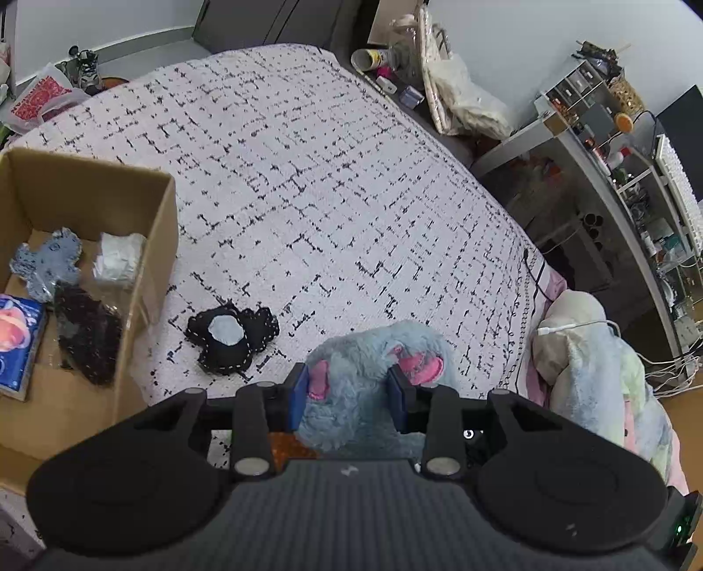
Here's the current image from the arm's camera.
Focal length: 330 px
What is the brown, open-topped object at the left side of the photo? A cardboard box
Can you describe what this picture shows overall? A black gripper is positioned at a fuzzy plush item on a patterned bed, with a box of small items to the left and a cluttered desk in the background.
From where the camera stands, is the bedspread located at (308,176) or the point at (172,361) closer? The point at (172,361)
i need the depth for the spot located at (374,352) 14.6 centimeters
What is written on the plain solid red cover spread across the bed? The cover isn't solid red; it is white with a pattern of small dark marks.
